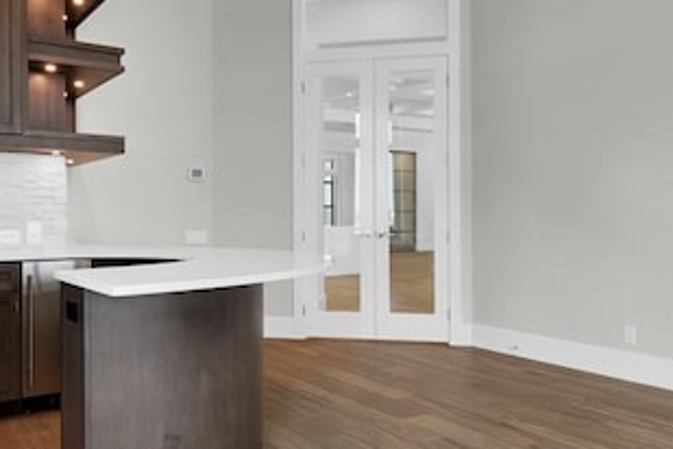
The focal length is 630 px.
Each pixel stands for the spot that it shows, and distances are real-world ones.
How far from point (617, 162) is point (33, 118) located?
3.99m

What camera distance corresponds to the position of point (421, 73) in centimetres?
555

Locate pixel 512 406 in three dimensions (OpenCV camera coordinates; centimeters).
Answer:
(100, 106, 383)

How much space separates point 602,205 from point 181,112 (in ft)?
11.4

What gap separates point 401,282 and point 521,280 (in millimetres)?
999

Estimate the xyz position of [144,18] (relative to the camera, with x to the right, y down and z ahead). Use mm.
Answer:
(-1691, -1802, 5317)

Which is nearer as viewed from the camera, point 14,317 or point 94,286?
point 94,286

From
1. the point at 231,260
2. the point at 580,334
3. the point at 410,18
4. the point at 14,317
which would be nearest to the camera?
the point at 231,260

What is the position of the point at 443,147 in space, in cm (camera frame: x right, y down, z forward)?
(88, -67, 549)

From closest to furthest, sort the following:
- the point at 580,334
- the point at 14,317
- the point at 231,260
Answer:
the point at 231,260 < the point at 14,317 < the point at 580,334

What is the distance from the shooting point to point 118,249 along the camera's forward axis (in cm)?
402

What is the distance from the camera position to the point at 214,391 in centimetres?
250

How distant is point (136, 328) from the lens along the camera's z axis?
7.36 feet

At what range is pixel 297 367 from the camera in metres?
4.61

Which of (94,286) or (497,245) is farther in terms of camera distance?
(497,245)

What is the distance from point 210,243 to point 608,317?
3.29 meters

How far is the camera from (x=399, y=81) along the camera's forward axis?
18.3ft

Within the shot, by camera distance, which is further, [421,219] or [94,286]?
[421,219]

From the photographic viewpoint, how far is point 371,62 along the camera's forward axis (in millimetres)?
5545

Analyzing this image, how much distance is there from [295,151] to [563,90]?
2.20m

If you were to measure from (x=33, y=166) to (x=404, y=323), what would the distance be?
329cm

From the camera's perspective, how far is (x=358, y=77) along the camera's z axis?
5570mm

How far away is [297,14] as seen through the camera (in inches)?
220
